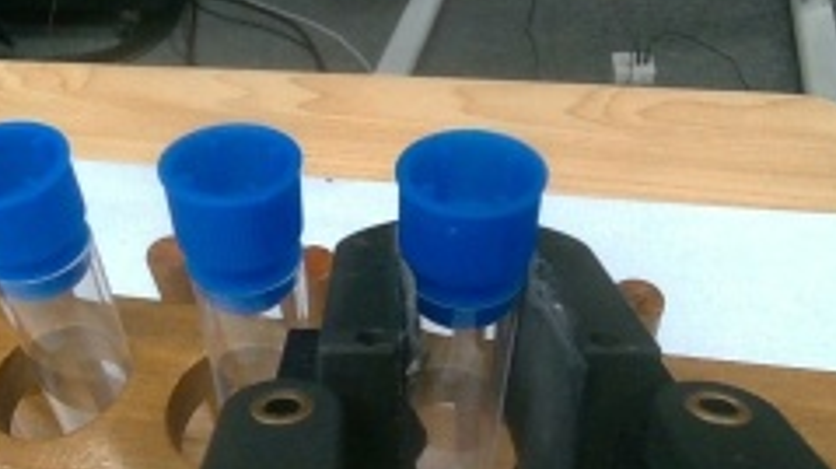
Input: How much jaw opening does the blue cap at (470, 173) require? [inches] Just the number.
Output: 0.5
Input: how far is the test tube at (1, 180) from the blue cap at (470, 173) in real life
[inches] Just the number.
Output: 2.3
Input: Measure longest side of the blue cap at (470, 173). [inches] Just the number.
Output: 0.8
Input: What's the distance to the test tube at (1, 180) from the camera position? [inches] Just the number.
Output: 3.7
Input: How far does the blue cap at (470, 173) lie from the point of view of this shot? [inches] Just the number.
Output: 3.1
